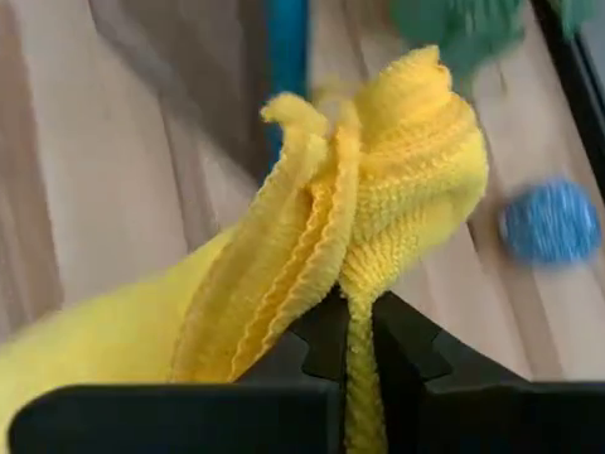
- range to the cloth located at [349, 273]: 9.1 cm.
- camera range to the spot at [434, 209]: 9.6 cm.
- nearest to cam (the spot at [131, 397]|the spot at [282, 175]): The spot at [131, 397].
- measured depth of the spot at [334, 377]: 5.7 cm.
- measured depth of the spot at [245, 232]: 10.2 cm.
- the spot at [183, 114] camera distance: 25.6 cm.
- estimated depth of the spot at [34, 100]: 23.5 cm.
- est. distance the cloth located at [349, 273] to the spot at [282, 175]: 2.8 cm.
